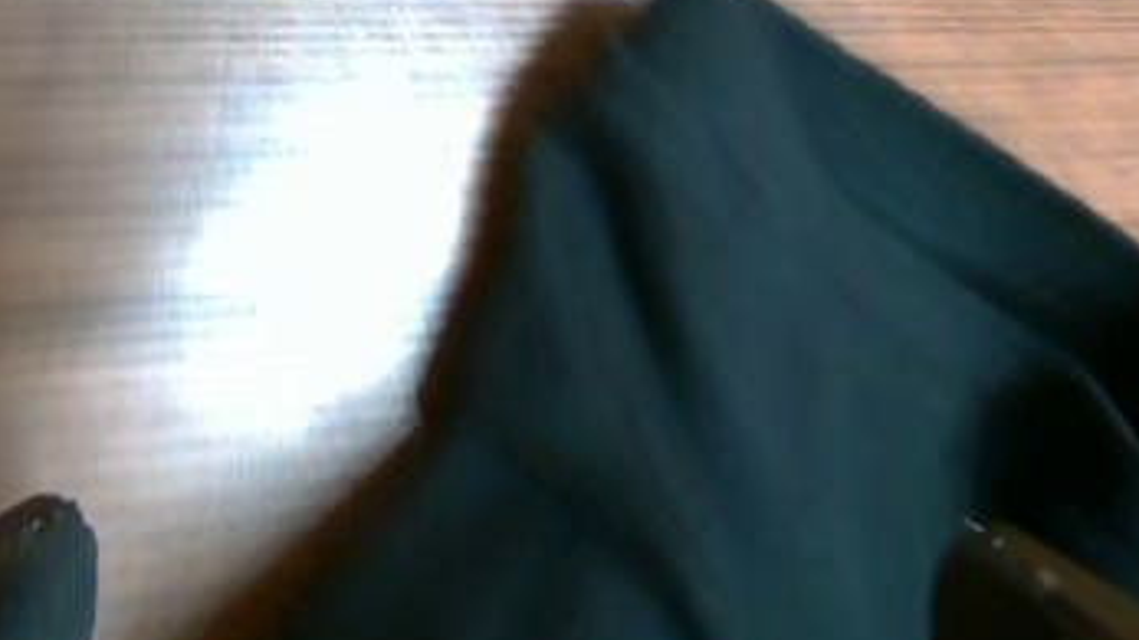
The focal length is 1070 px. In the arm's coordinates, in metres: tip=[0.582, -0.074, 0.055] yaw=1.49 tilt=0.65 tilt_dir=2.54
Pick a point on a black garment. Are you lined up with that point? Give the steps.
Black garment: pixel (828, 346)
Where the gripper would land if lowered vertically: (371, 460)
Gap right in the image: about 0.075 m
Gap up in the image: about 0.014 m
Image right, in the arm's axes = (cos(yaw), sin(yaw)) = (cos(1.49), sin(1.49)) = (0.081, 0.997)
Image up, in the arm's axes = (-sin(yaw), cos(yaw)) = (-0.997, 0.081)
Move = gap right * image right + gap up * image up = 0.075 * (0.081, 0.997) + 0.014 * (-0.997, 0.081) = (-0.008, 0.076) m
Goal = tip + move = (0.582, -0.074) + (-0.008, 0.076) = (0.574, 0.002) m
Length of the move = sqrt((-0.008)^2 + 0.076^2) = 0.076 m
Lined up (within 0.02 m)? 0.076 >= 0.02, so no
